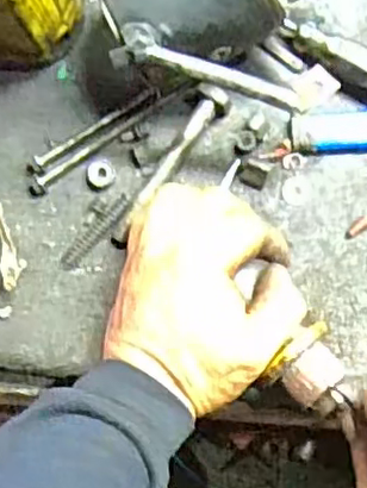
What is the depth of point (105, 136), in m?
0.47
